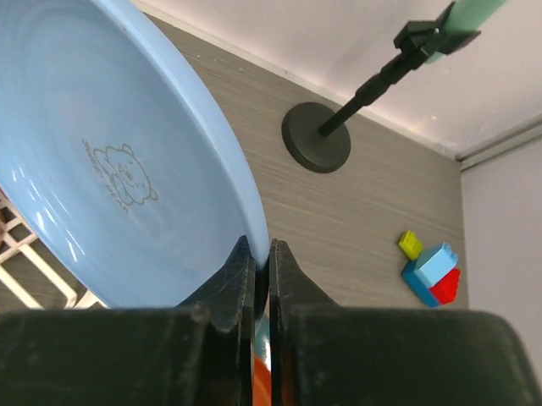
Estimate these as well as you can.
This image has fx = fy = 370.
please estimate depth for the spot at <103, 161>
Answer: Approx. 18.0 cm.
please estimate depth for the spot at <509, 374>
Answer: Approx. 3.1 cm.
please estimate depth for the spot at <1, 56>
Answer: Approx. 15.9 cm.
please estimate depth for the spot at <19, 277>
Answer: Approx. 32.6 cm.
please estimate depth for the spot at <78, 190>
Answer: Approx. 20.5 cm.
